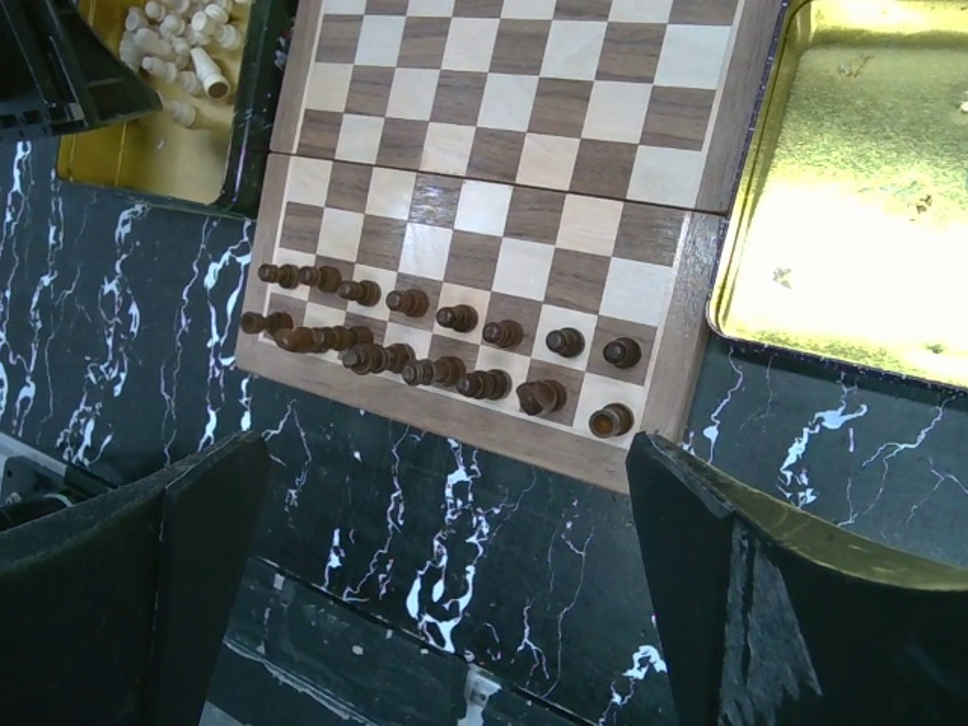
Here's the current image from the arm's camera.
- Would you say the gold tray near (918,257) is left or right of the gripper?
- right
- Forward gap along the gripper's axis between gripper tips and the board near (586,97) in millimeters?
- about 240 millimetres
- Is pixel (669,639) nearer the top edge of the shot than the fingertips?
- no
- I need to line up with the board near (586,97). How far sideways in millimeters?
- right: 67 millimetres
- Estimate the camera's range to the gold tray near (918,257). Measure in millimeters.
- about 294 millimetres
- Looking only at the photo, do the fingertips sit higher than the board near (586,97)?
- no
